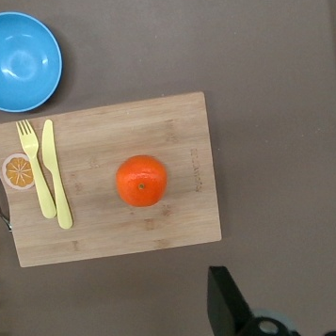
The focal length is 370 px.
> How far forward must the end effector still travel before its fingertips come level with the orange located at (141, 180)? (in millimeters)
338mm
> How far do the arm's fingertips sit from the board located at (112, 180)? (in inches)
15.7in
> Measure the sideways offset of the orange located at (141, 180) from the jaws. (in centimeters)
3.3cm right
